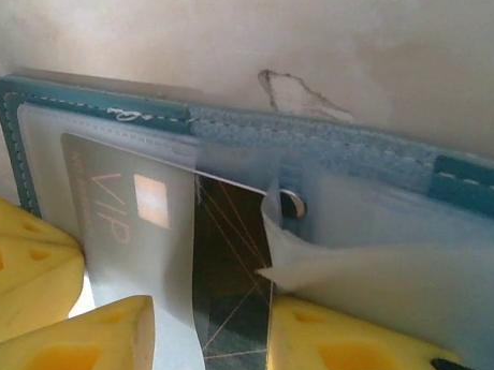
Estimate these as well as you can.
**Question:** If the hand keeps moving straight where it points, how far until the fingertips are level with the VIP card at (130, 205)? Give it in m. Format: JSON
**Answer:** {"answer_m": 0.011}

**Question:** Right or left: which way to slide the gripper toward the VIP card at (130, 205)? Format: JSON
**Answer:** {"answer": "left"}

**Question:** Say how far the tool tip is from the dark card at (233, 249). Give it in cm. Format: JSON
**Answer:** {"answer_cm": 2.1}

